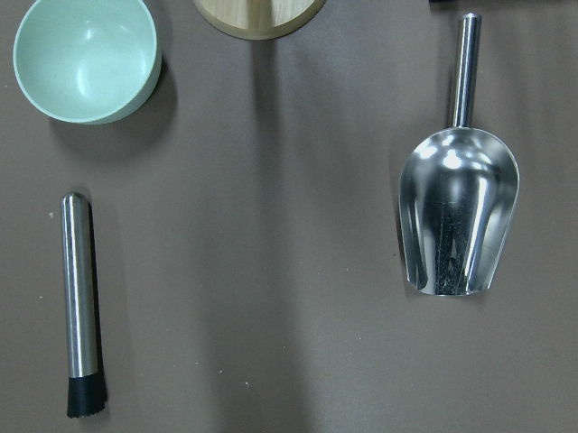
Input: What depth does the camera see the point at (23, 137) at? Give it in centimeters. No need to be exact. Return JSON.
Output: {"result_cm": 43}
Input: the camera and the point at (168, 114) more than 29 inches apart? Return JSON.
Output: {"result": false}
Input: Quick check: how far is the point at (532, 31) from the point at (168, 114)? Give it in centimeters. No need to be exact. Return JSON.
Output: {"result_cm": 35}
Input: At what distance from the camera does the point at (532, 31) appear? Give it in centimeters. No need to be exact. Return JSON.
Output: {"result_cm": 39}
